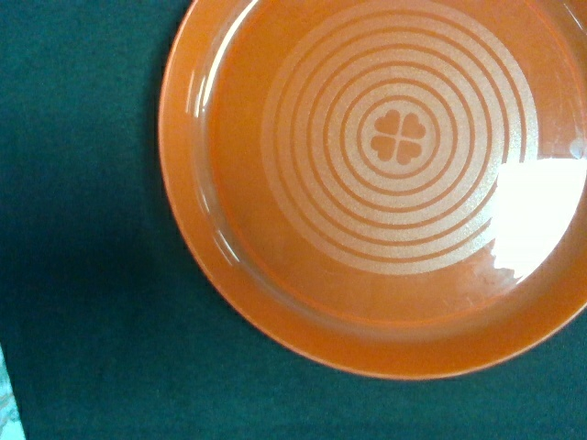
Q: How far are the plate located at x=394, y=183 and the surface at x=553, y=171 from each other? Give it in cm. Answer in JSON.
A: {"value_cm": 6.4}
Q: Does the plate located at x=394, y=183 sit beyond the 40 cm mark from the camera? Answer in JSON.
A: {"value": false}
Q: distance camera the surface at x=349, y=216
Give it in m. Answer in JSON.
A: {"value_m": 0.229}
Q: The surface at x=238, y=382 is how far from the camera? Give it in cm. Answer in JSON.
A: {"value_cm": 23.1}
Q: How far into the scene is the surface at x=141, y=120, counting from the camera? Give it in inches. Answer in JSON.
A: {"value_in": 9.1}
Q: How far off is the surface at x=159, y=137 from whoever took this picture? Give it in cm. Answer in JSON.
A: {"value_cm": 21.2}
